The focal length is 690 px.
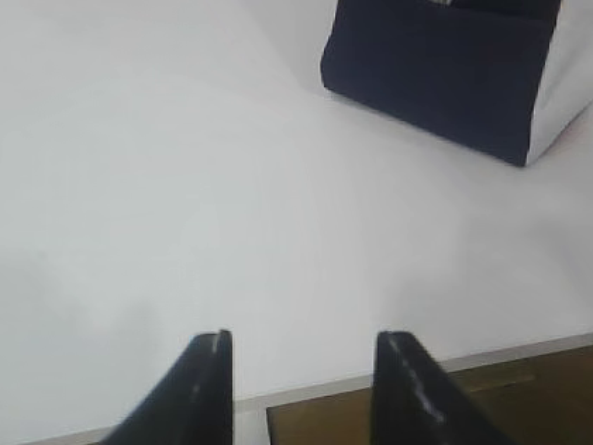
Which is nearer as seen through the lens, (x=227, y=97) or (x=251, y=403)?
(x=251, y=403)

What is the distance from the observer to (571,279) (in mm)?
352

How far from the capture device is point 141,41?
1.572ft

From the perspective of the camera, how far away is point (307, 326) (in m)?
0.350

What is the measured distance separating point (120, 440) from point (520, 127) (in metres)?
0.320

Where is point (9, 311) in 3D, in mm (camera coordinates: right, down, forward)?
(-152, 47, 370)

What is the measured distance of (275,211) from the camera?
390mm

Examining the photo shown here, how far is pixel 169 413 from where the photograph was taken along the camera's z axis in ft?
0.293

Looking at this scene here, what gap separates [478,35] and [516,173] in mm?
90

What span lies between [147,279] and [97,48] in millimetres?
194

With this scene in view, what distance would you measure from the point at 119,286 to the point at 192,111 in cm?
12.7

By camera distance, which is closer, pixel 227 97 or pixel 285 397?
pixel 285 397

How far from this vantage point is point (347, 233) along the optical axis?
0.377 m

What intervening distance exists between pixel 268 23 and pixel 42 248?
0.216 m

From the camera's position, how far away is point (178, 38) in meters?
0.478

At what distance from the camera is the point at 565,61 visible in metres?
0.337

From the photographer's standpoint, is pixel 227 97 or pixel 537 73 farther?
pixel 227 97

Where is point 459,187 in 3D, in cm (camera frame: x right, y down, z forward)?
(9.1, -1.9, 38.7)

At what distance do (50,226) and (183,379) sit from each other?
0.326m

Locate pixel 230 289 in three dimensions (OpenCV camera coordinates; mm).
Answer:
(-35, 35, 365)

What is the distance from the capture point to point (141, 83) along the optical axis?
1.497 ft
